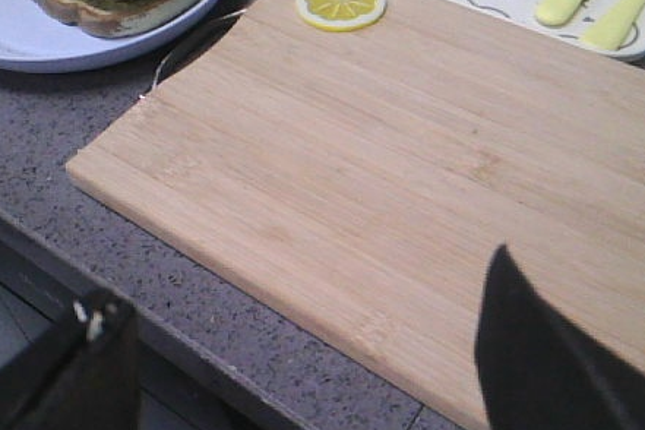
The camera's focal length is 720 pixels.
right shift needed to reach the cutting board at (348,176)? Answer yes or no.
yes

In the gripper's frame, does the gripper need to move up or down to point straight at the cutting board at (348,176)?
down

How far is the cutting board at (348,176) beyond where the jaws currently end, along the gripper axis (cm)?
24.3 centimeters

